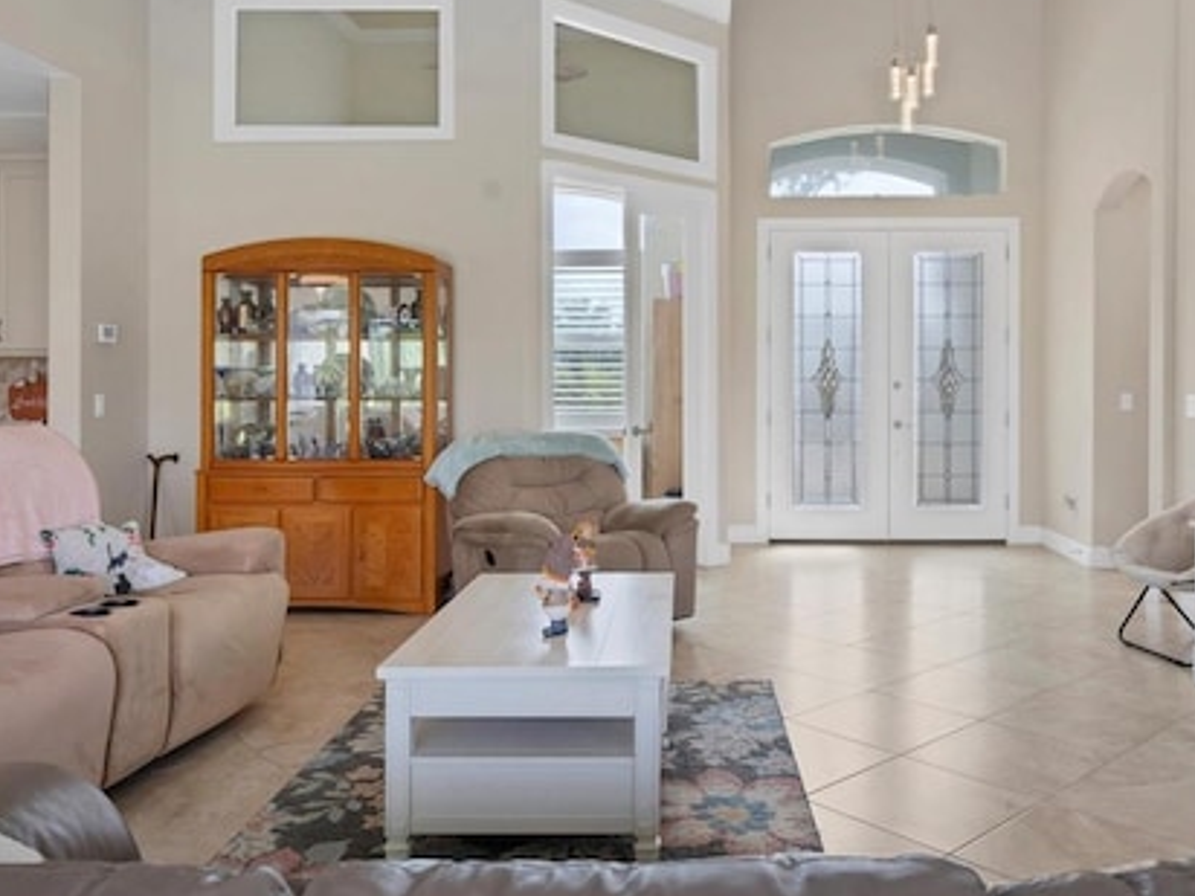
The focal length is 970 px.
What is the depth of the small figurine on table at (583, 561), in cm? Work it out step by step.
Edges: (585, 519), (585, 603)
Real size ≈ 28.2 cm
Size in the image = 603 − 519 = 84 px
Depth = focal length × real size ÷ size in the image = 970 × 28.2 ÷ 84 = 325.6 cm
